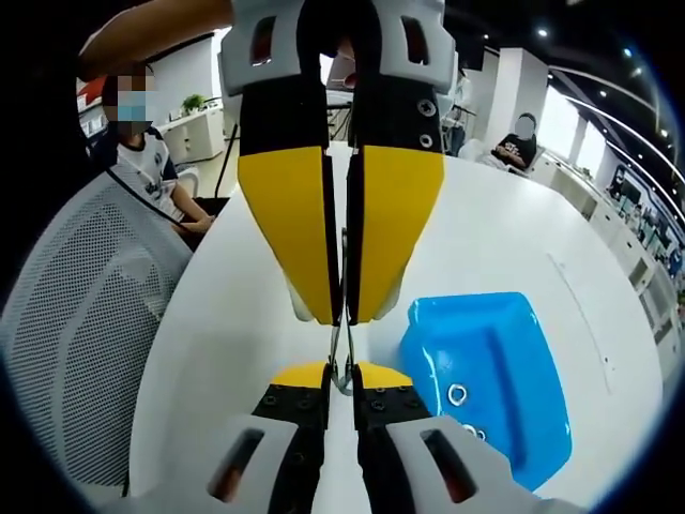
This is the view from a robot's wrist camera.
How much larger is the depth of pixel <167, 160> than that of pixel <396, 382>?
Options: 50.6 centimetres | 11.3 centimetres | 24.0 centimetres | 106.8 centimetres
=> 50.6 centimetres
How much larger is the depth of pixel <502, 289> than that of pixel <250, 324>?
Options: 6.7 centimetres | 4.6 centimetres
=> 4.6 centimetres
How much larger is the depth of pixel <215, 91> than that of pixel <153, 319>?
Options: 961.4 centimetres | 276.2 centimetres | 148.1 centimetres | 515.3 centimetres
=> 276.2 centimetres
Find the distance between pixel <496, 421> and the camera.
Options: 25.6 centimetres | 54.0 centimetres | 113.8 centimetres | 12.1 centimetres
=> 12.1 centimetres
